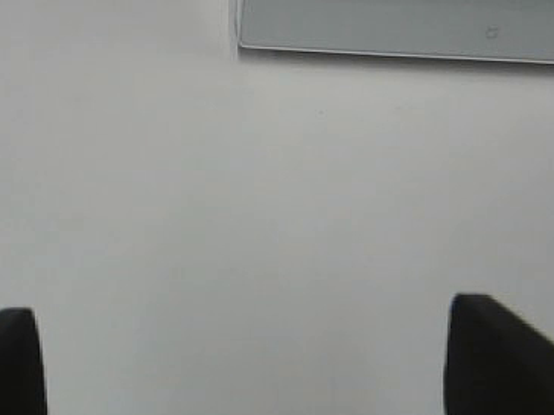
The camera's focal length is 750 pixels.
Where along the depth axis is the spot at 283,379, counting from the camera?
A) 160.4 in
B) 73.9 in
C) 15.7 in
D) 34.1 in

C

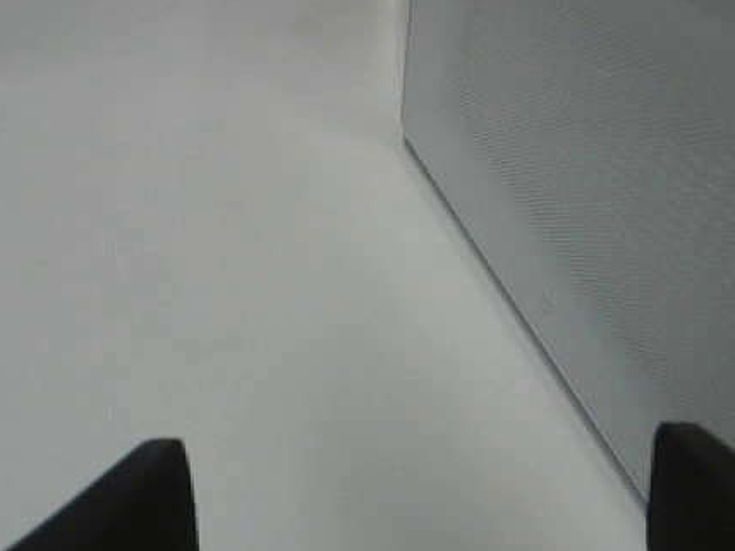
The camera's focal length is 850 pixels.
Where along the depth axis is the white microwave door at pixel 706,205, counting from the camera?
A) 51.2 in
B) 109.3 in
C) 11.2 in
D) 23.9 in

C

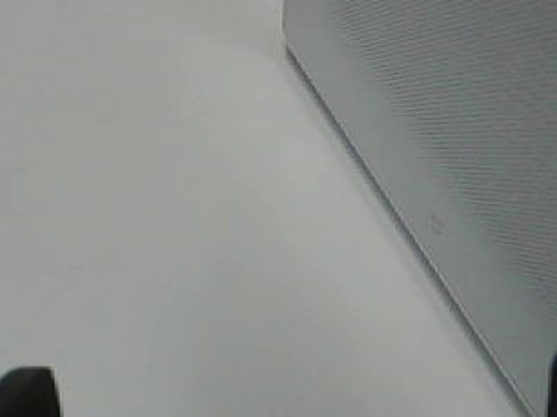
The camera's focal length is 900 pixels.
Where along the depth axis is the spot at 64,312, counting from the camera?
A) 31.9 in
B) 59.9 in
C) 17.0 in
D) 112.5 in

C

